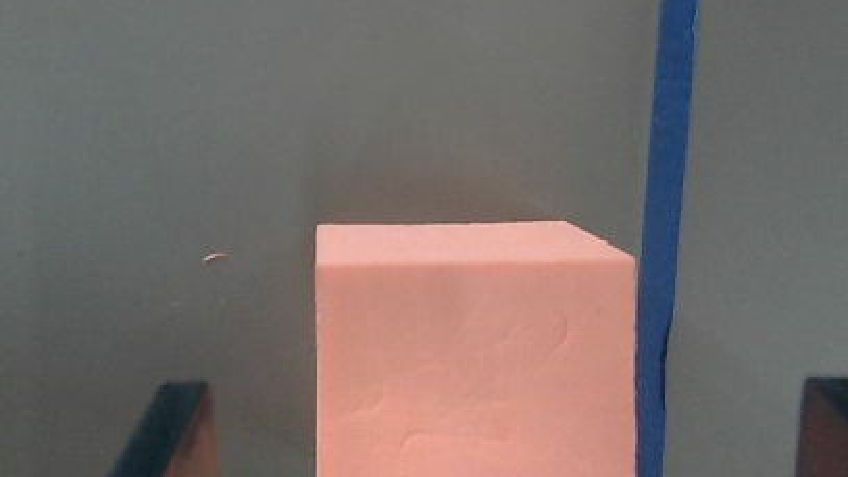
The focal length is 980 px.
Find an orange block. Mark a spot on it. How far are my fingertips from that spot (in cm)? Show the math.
Where the fingertips would meet: pixel (503, 410), depth ≈ 15.9 cm
Orange block: pixel (474, 344), depth ≈ 18.2 cm
Ahead = object depth − fingertip depth = 18.2 − 15.9 = 2.3 cm
Right of the fingertips ≈ -0.4 cm
Down from the fingertips ≈ -0.7 cm
Distance = √(ahead² + right² + down²) = √(2.3² + (-0.4)² + (-0.7)²) = 2.4 cm
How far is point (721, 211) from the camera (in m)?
0.250
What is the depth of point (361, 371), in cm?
18.0
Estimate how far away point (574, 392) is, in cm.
18.4
